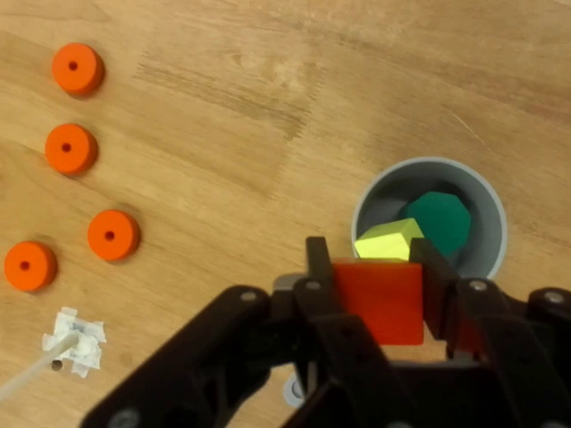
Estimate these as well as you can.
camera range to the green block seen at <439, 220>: 26 cm.
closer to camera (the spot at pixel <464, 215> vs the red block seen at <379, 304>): The red block seen at <379, 304>.
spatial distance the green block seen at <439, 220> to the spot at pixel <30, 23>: 34 cm.
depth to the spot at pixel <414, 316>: 15 cm.
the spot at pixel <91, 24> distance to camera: 34 cm.
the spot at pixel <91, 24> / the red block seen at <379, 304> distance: 31 cm.
